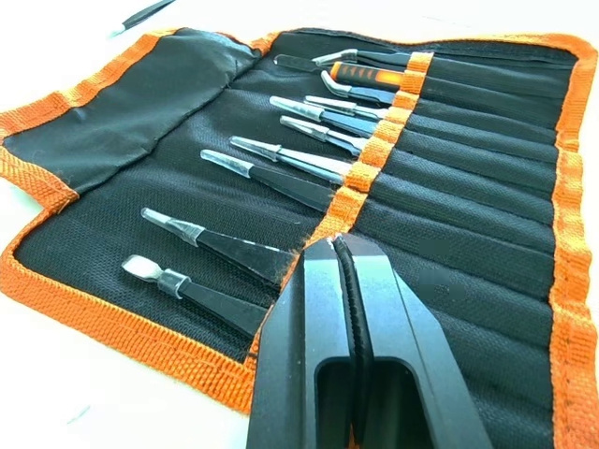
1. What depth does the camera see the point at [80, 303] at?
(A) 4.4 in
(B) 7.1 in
A
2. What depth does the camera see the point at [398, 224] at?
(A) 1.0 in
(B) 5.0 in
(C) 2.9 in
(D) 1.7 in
B
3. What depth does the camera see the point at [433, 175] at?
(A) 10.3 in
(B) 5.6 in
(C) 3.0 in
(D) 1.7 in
B
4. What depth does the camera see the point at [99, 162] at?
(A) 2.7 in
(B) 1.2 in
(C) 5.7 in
C
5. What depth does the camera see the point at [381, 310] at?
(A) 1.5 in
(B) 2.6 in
B
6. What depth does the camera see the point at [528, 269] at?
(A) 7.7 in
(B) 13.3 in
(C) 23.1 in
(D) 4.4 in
D
